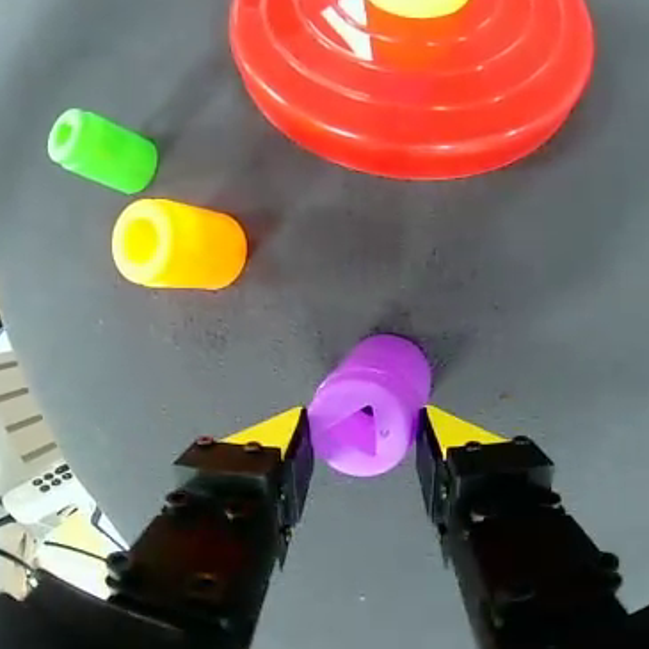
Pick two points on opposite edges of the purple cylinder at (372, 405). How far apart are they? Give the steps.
Physical size ≈ 2.8 cm
Edge pixels: (323, 381), (417, 428)
Size in the image = √((417 - 323)² + (428 - 381)²) = 105 px
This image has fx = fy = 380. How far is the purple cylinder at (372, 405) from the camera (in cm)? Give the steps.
Distance from the camera = focal length × physical size / size in the image = 380 × 2.8 / 105 = 10.1 cm
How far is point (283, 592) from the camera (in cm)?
14.8
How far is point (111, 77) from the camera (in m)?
0.156
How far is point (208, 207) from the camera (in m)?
0.151
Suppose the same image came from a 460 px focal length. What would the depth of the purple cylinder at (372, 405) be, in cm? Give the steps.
Distance from the camera = focal length × physical size / size in the image = 460 × 2.8 / 105 = 12.3 cm
